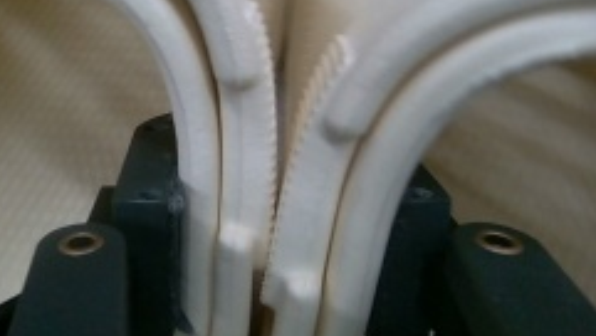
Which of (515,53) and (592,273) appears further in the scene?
(592,273)

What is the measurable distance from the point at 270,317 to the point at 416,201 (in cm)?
2.8

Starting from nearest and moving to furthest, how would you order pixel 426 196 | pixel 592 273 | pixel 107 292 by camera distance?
pixel 107 292 < pixel 426 196 < pixel 592 273

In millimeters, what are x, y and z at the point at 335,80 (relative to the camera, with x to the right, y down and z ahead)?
(5, -12, 74)

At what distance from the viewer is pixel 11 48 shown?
0.167 meters

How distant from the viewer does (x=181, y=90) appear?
79mm

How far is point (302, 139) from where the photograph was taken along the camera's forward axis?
0.077 metres

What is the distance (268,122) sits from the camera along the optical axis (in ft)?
0.268

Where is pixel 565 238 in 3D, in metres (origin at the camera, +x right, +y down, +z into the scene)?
(0.075, 0.020, 0.168)

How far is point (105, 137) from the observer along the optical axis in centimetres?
17.0

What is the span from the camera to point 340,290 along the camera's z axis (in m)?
0.080

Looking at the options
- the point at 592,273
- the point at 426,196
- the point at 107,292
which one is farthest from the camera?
the point at 592,273

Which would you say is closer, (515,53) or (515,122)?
(515,53)

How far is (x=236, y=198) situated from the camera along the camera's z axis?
82mm

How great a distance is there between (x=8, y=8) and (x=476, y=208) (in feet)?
0.536

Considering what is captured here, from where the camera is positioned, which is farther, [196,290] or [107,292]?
[196,290]

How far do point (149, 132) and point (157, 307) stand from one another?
33 millimetres

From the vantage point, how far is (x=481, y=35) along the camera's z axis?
7.3 centimetres

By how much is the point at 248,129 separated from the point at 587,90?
0.133 m

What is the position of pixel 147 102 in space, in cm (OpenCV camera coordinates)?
(-5.0, -2.2, 17.1)

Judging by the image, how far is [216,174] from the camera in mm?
82

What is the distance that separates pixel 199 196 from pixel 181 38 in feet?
0.079
